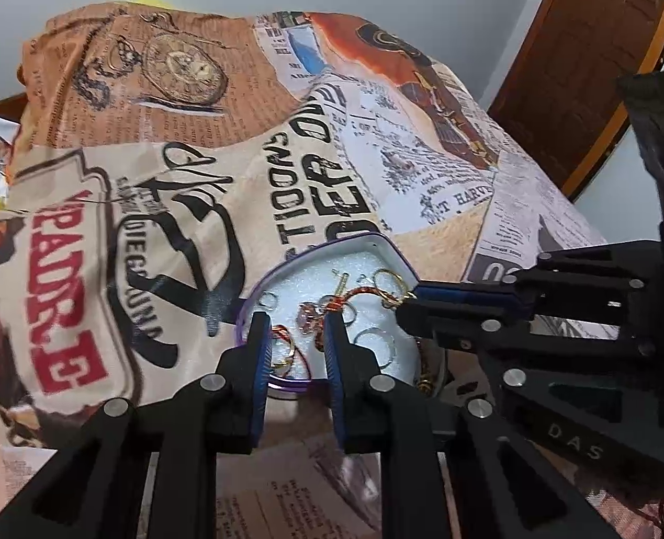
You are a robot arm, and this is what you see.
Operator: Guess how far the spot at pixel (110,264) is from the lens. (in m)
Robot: Looks like 0.139 m.
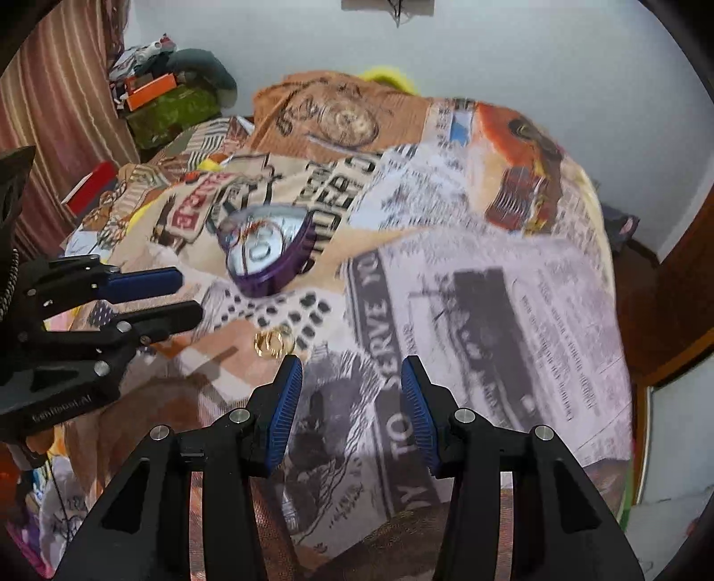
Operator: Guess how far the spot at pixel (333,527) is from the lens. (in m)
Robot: Looks like 0.096 m.
